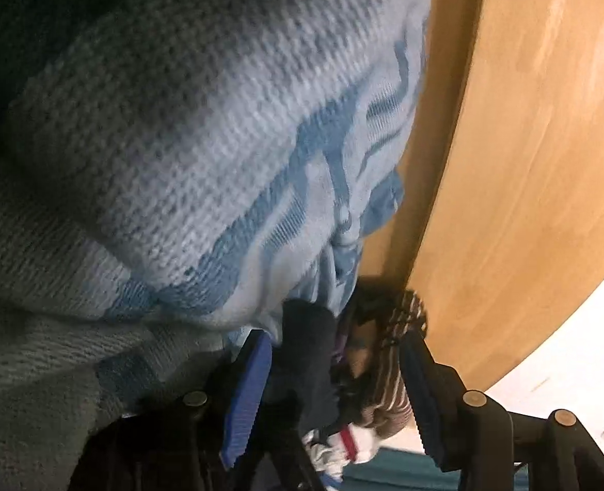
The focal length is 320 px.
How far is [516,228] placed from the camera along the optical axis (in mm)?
355

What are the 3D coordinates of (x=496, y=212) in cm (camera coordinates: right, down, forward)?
(24.6, -4.4, 35.1)

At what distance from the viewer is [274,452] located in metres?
0.123

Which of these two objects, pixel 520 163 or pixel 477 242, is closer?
pixel 520 163

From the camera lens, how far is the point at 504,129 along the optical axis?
0.277m

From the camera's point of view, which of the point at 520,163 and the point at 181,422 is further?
the point at 520,163

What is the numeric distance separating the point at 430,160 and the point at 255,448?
0.338 meters

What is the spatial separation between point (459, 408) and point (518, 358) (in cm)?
69.9

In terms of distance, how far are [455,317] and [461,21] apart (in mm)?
470

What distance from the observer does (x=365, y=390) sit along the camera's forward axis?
0.404 m

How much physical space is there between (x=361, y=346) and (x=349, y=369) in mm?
41

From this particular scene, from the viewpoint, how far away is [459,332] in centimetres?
54.3

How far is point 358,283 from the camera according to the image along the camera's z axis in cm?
52.6

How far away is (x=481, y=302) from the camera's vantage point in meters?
0.472

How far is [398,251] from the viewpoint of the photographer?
0.458 m

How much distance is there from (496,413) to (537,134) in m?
0.334

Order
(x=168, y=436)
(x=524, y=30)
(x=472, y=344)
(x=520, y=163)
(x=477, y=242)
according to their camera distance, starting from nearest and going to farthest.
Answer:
1. (x=168, y=436)
2. (x=524, y=30)
3. (x=520, y=163)
4. (x=477, y=242)
5. (x=472, y=344)

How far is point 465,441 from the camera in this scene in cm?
6.0

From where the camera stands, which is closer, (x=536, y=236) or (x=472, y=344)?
(x=536, y=236)

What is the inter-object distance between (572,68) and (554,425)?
1.114 feet

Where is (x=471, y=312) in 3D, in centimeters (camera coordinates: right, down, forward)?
(29.6, 11.7, 49.4)

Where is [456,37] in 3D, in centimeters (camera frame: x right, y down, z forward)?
(14.3, -20.4, 23.3)

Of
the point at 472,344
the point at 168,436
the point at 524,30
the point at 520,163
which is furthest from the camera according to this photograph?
the point at 472,344
